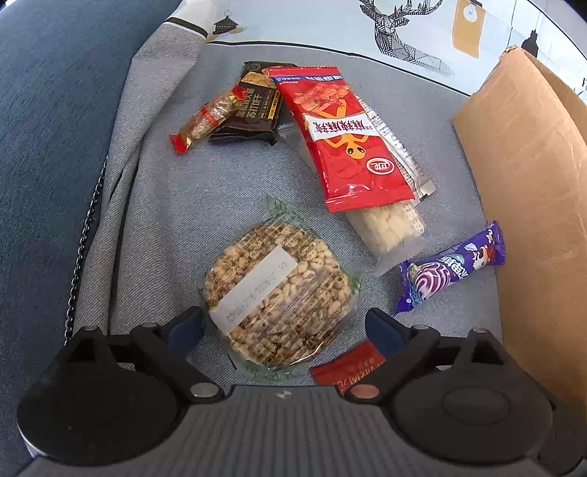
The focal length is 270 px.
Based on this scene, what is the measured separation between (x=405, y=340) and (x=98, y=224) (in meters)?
0.178

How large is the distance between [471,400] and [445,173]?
0.746ft

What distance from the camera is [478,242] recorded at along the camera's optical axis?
0.171 meters

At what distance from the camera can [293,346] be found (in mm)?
122

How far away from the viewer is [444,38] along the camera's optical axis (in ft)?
0.950

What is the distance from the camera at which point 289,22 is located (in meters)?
0.271

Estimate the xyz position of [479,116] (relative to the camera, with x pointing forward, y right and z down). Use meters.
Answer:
(0.199, 0.193, -0.129)

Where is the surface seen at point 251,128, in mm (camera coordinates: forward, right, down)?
(191, -27, -88)

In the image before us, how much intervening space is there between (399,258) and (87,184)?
20.2 cm

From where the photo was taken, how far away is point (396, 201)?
0.164 metres

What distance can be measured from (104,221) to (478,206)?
0.997 ft

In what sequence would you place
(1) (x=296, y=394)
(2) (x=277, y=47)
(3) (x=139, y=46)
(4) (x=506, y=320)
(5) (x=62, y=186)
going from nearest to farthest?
(1) (x=296, y=394) → (5) (x=62, y=186) → (3) (x=139, y=46) → (4) (x=506, y=320) → (2) (x=277, y=47)

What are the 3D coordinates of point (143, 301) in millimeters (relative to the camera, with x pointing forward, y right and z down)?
(130, -77, 30)

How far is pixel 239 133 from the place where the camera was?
0.193m

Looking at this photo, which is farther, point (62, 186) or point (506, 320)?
point (506, 320)

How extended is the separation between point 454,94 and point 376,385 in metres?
0.367

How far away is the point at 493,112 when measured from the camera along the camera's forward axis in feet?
0.583

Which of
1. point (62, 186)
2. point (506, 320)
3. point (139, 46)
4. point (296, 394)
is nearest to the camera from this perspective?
point (296, 394)

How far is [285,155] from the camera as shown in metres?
0.202

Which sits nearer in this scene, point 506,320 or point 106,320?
point 106,320

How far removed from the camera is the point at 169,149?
0.192 m

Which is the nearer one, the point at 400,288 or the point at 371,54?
the point at 400,288

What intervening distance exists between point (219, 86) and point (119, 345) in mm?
237
